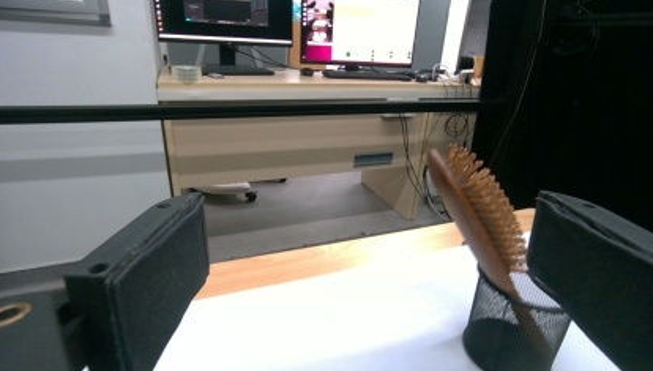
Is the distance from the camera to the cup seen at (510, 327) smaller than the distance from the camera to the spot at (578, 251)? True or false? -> False.
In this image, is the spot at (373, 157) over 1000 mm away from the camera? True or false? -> True.
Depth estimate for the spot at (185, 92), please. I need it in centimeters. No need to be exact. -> 120 cm.
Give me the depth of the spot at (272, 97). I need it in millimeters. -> 1337 mm.
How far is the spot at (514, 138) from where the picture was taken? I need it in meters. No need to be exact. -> 1.42 m.
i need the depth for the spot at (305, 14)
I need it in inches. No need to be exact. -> 63 in.
